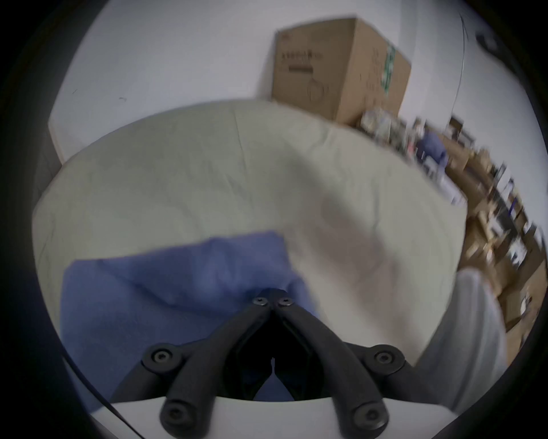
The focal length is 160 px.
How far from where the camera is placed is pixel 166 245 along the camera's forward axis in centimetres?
14.9

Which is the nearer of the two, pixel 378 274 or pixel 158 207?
pixel 378 274

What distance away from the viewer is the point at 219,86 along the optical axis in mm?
707

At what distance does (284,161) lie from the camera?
0.918 feet

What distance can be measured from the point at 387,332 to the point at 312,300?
0.096 m

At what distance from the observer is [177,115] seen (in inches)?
20.06

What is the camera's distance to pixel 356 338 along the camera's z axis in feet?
0.371

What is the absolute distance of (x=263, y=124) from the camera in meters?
0.418

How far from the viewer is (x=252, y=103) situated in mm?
669

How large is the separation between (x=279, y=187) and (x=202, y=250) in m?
0.137

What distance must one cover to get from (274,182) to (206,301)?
0.180 meters

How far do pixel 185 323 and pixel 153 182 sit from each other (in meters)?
0.219

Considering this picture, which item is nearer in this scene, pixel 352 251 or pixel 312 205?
pixel 352 251

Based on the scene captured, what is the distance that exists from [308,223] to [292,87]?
0.863 m

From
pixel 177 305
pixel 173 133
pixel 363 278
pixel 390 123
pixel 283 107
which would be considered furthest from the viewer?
pixel 283 107

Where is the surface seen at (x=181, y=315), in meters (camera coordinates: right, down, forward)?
(-0.080, 0.083, 0.109)

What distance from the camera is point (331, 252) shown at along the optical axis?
0.171m

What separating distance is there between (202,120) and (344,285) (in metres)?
0.574

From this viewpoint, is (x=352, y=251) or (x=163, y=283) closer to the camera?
(x=163, y=283)

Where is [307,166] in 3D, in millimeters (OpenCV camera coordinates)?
(60, -96, 277)

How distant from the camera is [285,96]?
75.9cm

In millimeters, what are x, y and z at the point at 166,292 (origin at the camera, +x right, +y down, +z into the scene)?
(-97, 65, 115)

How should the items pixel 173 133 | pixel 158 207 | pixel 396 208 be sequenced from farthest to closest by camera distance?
pixel 173 133 > pixel 396 208 > pixel 158 207
